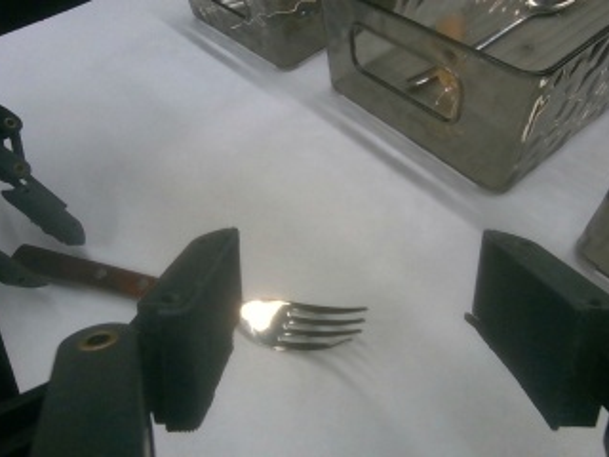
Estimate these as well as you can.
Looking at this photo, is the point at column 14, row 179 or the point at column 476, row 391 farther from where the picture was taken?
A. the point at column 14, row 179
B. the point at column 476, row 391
A.
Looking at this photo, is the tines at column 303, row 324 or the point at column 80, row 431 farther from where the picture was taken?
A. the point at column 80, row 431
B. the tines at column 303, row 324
B.
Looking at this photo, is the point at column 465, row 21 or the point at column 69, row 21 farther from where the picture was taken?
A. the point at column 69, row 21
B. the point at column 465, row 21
A.
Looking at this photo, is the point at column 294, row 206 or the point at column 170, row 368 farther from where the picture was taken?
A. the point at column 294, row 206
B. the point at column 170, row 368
A.
